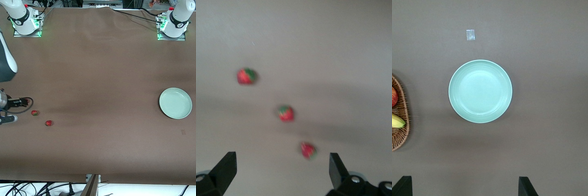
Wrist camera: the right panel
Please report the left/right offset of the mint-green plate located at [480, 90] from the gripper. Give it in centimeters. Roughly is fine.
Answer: right: 2 cm
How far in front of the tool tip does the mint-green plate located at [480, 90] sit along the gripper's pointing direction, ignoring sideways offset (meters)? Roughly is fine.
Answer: 0.42 m
